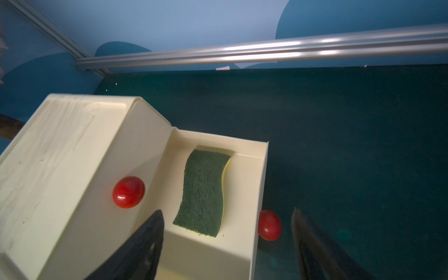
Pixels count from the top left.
Suppose the image is cut down the middle and the two halves trade places. Would the red ball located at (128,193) then sit in the right-hand half?
yes
If the sponge were packed so it is in the same image column as the red ball, would that mean pushing it left?
yes
Would a stick that only spans the distance from the camera to the red ball be long enough to touch the sponge from the camera?
no
